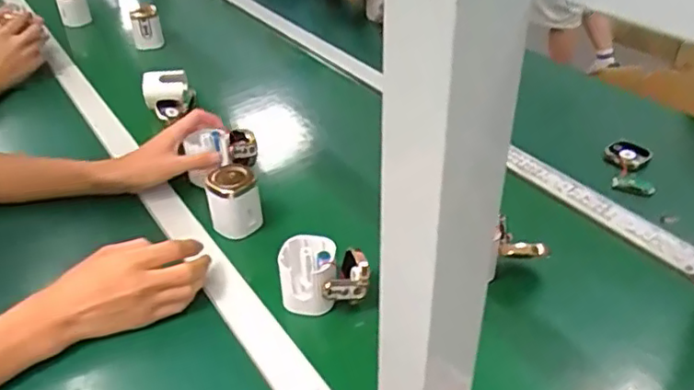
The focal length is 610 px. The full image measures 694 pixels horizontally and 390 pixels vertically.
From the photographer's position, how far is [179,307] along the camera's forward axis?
0.63m

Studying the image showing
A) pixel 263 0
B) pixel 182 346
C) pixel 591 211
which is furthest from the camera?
pixel 263 0

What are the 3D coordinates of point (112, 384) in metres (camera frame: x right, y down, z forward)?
(-0.220, 0.178, 0.568)

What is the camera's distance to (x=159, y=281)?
610 millimetres

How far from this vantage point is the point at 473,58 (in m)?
0.20

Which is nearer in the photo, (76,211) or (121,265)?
(121,265)

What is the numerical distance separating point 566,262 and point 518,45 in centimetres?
51.7

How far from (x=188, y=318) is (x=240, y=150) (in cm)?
28.1

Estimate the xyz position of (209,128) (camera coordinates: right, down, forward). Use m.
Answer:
(-0.190, -0.092, 0.835)

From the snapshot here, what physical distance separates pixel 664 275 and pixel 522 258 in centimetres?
16.0

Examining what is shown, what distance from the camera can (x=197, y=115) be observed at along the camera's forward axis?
82.2cm

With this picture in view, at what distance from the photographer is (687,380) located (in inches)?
24.68

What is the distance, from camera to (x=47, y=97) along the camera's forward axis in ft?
3.77

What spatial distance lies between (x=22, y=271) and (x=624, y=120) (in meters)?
0.98

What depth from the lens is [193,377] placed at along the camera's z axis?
0.56m

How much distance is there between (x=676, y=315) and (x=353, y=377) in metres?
0.36

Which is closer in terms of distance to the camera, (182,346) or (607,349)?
(182,346)

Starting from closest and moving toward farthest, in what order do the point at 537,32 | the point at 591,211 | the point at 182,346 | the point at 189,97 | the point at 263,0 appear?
the point at 182,346 → the point at 591,211 → the point at 189,97 → the point at 263,0 → the point at 537,32

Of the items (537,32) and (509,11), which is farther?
(537,32)

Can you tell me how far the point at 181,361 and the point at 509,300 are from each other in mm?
353

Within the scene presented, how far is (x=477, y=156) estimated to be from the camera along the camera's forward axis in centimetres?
23.7

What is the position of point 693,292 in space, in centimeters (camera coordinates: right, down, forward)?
(37.9, 10.6, 66.1)

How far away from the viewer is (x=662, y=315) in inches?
25.96
